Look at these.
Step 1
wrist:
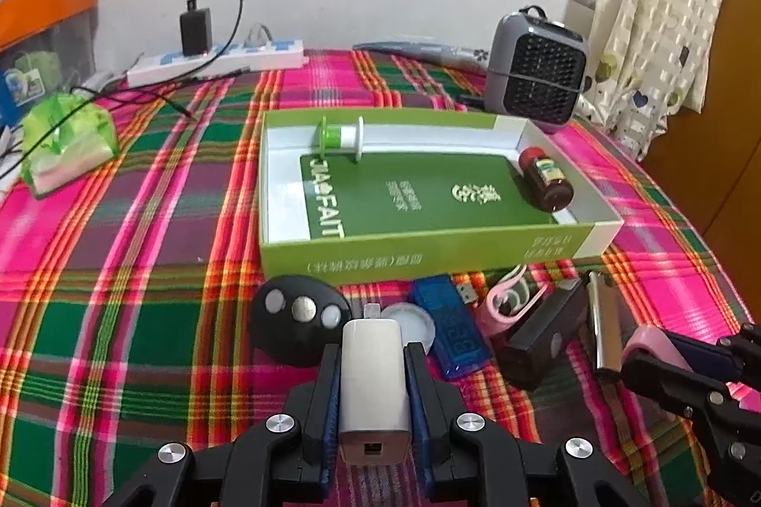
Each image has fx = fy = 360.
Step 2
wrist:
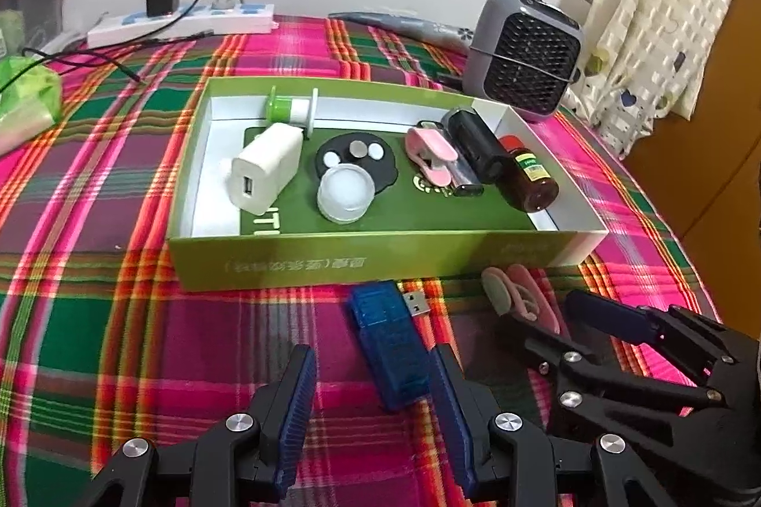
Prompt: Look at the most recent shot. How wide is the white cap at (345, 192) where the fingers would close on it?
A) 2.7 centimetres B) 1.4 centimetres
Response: A)

